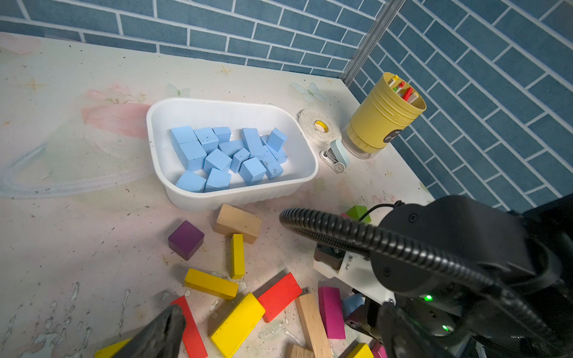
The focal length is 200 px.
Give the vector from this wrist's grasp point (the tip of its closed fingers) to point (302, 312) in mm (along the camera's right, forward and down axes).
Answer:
(29, 168, 97)

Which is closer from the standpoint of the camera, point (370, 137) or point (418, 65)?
point (370, 137)

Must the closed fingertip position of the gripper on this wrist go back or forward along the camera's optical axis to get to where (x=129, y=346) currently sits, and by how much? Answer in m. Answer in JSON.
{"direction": "back", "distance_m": 0.028}

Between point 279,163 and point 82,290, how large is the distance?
30.3 cm

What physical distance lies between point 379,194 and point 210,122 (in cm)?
40.2

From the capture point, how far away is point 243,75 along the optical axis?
50.9cm

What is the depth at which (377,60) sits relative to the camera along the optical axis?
2.271 feet

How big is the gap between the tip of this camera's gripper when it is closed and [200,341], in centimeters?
15.5

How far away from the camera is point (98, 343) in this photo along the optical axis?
0.620 ft

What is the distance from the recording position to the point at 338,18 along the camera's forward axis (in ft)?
1.928

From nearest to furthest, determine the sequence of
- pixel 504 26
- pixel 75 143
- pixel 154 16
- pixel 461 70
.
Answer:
pixel 75 143 → pixel 154 16 → pixel 504 26 → pixel 461 70

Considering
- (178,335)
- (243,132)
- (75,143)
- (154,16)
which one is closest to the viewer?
(178,335)

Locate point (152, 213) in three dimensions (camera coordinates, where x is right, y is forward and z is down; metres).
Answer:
(-0.169, 0.265, 0.026)

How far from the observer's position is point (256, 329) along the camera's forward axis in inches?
9.61

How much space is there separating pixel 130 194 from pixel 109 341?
154 millimetres

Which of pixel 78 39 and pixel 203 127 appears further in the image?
pixel 78 39

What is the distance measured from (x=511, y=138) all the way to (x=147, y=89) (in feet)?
2.677

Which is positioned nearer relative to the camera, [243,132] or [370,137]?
[243,132]

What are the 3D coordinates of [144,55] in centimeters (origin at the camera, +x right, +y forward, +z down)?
(-27.7, 41.0, -26.2)

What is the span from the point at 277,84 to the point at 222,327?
0.534 meters

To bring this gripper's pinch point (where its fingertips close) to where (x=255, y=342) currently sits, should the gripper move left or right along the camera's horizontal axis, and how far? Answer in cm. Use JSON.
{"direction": "left", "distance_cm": 2.9}

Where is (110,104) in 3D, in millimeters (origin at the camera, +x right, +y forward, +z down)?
(-271, 321, -132)

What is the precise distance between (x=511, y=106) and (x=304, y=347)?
677 millimetres

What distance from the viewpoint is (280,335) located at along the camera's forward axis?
0.251m

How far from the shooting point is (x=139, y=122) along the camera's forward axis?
326mm

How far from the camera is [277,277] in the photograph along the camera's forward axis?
285 millimetres

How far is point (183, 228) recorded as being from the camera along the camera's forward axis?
24.3 centimetres
